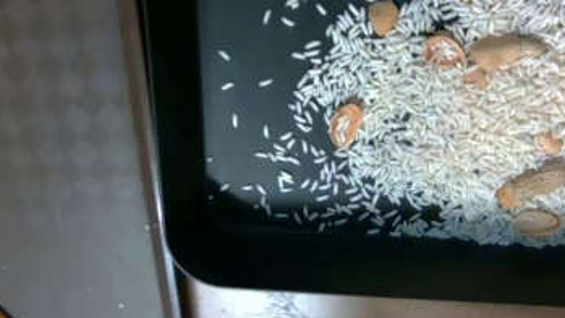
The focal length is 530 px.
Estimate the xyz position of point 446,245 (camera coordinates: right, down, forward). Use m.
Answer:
(0.080, 0.042, 0.256)

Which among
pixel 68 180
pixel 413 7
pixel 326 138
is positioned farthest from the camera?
pixel 68 180

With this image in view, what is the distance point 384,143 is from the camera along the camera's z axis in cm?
24.3

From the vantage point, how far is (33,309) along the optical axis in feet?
0.975

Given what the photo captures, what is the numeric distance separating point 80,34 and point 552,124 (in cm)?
21.5

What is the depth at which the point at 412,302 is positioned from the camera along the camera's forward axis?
0.905ft

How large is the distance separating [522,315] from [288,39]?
0.185 metres

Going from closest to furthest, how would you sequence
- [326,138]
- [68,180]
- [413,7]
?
[413,7]
[326,138]
[68,180]

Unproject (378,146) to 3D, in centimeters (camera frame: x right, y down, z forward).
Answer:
(4.4, -0.5, 24.4)

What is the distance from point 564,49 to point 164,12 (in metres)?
0.167

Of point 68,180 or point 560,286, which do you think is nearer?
point 560,286

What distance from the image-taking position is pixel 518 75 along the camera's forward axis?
22.6 cm

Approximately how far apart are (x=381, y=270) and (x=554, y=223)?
84 millimetres

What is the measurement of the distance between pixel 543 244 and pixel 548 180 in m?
0.033

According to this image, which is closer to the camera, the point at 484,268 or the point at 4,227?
the point at 484,268

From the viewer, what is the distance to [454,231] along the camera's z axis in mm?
255

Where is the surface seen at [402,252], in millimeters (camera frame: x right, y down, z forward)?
(58, 46, 256)

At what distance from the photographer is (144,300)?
0.943 ft

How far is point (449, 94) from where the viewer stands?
0.232 m

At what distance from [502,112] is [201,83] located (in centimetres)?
13.4

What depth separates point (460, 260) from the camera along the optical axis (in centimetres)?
25.1

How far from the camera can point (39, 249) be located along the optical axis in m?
0.283
